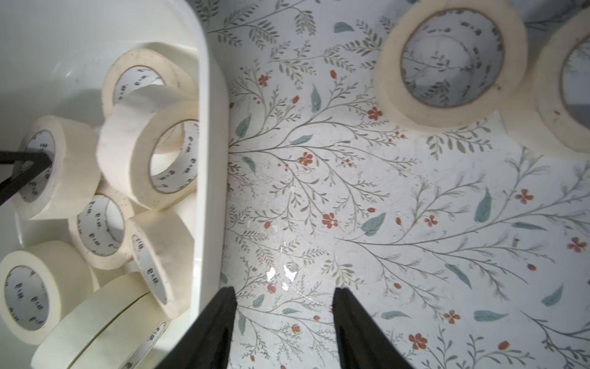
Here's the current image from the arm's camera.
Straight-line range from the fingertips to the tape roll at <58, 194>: 295 millimeters.
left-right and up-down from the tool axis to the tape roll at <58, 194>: 259 millimeters left / 29 millimeters down.
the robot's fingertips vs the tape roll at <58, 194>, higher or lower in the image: Lower.
